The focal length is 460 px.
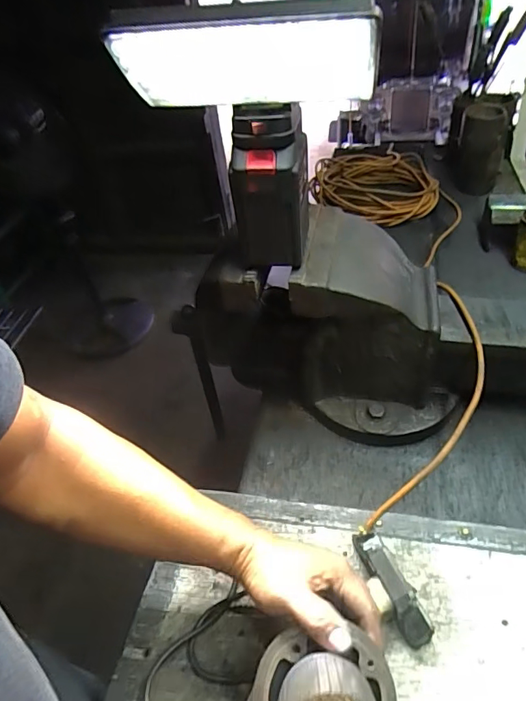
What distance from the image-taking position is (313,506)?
0.61m

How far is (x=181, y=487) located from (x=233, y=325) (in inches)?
12.36

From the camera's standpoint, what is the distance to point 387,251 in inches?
25.48

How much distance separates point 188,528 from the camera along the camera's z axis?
17.47 inches

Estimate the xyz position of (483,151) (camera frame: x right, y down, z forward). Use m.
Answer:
(0.563, -0.508, 1.132)

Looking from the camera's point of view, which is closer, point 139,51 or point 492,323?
point 139,51

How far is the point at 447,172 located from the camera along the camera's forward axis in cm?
133.2

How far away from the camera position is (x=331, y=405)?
0.71 meters

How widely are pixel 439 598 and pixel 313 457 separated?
0.24 metres

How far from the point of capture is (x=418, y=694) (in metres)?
0.46

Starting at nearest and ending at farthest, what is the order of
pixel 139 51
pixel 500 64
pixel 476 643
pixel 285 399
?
1. pixel 139 51
2. pixel 476 643
3. pixel 285 399
4. pixel 500 64

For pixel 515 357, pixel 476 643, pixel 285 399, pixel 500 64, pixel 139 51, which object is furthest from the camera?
pixel 500 64

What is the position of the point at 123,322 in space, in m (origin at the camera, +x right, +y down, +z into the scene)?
(-0.655, -0.136, 2.215)

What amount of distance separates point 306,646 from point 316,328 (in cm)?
36.2

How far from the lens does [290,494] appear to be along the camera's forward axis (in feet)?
2.14

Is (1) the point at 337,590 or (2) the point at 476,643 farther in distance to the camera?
(2) the point at 476,643

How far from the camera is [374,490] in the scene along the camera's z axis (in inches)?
25.36

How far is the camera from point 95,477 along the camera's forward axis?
1.398ft

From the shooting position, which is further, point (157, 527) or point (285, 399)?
point (285, 399)

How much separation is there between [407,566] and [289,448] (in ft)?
0.75

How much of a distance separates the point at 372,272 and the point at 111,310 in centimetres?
186.3

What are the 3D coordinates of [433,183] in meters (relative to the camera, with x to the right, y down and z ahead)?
(0.462, -0.453, 1.211)

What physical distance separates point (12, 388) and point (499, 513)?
58.4 centimetres
